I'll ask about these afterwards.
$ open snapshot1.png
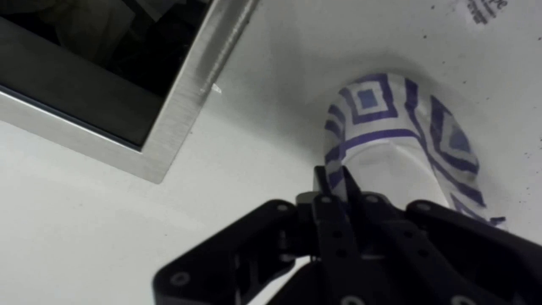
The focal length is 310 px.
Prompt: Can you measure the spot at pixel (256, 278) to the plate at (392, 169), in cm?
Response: 12.4

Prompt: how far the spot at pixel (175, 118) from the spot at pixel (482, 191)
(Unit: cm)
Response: 20.3

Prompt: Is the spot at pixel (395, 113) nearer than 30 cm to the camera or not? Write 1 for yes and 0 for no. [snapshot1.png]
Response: 1

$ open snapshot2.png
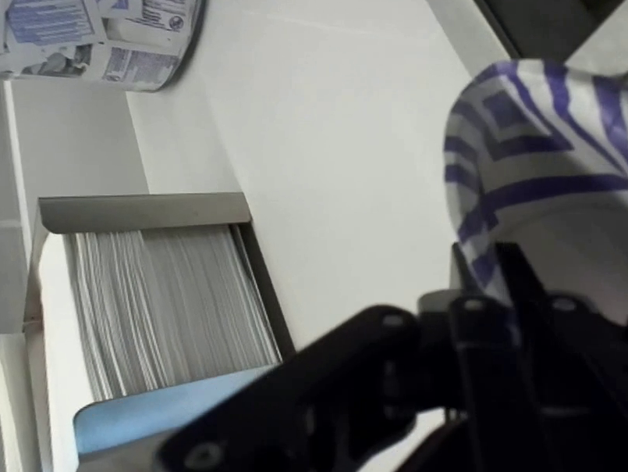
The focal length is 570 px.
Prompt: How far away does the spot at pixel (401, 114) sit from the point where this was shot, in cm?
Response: 23.5

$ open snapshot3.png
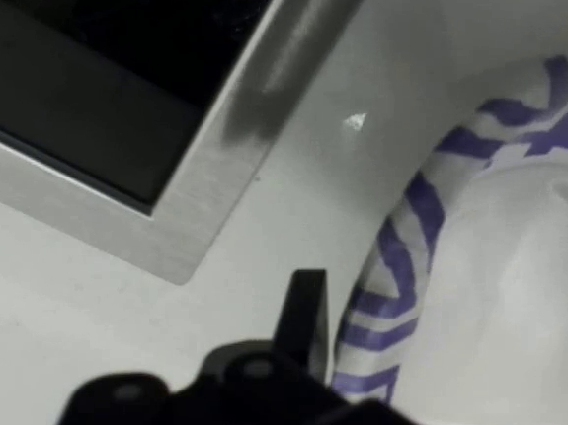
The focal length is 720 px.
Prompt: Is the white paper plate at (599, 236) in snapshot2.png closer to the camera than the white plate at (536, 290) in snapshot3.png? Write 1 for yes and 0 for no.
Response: 1

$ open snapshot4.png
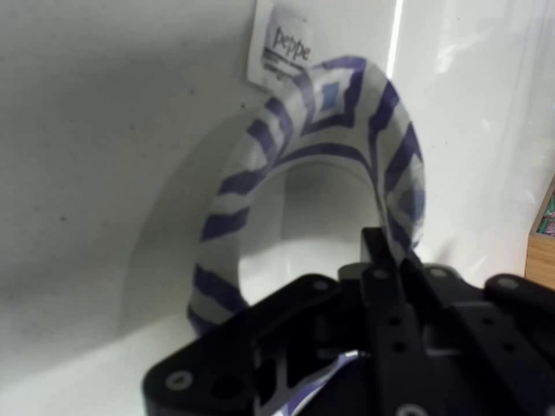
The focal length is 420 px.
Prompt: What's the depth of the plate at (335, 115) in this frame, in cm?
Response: 14.5

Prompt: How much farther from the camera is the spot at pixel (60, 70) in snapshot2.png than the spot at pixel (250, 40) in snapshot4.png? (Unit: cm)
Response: 29.5

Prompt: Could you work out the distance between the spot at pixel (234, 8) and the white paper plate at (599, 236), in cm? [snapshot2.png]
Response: 29.1

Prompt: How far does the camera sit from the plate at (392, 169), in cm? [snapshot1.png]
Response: 19.6

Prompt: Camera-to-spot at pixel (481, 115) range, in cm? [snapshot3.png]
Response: 17.9

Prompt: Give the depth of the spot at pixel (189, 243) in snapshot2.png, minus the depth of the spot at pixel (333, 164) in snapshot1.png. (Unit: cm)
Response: 17.8

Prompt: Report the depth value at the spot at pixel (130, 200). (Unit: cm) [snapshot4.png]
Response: 11.5

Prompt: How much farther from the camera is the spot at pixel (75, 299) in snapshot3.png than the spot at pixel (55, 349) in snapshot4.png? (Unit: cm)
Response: 11.4

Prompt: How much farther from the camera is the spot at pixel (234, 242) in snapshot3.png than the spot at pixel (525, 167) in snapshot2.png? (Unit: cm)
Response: 4.5

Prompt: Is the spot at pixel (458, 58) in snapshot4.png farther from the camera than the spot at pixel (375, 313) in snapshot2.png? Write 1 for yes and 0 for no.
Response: 1

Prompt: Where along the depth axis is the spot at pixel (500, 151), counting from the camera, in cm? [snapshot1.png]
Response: 19.4

